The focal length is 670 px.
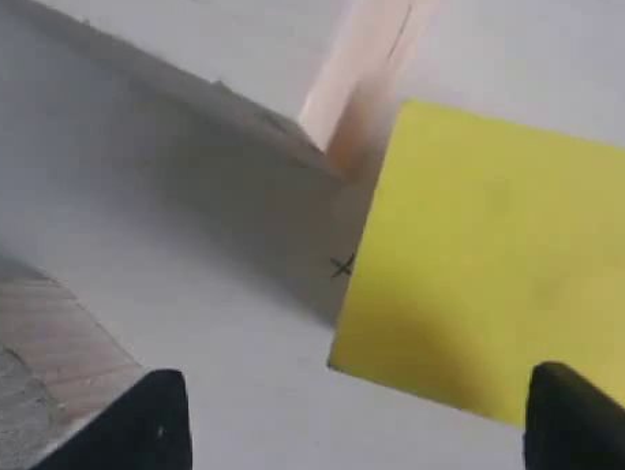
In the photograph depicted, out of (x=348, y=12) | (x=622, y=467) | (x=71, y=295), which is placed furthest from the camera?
(x=71, y=295)

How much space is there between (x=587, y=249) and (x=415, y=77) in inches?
3.62

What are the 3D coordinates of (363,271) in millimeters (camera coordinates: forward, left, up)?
(140, -11, -8)

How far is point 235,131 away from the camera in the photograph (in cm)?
21.2

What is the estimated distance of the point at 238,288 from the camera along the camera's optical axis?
0.210 meters

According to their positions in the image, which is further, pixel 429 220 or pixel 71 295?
pixel 71 295

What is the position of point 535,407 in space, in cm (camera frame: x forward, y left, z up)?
(11.5, -3.9, -3.0)

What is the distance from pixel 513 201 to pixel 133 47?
83mm

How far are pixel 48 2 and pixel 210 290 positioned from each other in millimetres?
99

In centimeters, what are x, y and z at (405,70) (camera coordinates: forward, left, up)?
(20.5, -2.9, 5.1)

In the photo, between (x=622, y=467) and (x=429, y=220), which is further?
(x=429, y=220)

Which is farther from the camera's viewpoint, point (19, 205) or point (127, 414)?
point (19, 205)

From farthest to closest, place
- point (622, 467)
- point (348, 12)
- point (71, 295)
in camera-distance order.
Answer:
point (71, 295), point (348, 12), point (622, 467)

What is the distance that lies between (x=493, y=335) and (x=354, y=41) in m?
0.068

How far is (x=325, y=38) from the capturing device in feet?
0.425

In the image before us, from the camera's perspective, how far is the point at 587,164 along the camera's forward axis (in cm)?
13.5

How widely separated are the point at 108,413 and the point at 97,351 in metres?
0.107

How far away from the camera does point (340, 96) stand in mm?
149

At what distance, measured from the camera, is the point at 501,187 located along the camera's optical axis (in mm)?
137

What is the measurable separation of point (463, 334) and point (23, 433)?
10.7cm

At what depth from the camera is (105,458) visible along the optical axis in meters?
0.098

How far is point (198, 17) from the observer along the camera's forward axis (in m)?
0.132

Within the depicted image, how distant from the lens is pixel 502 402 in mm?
133
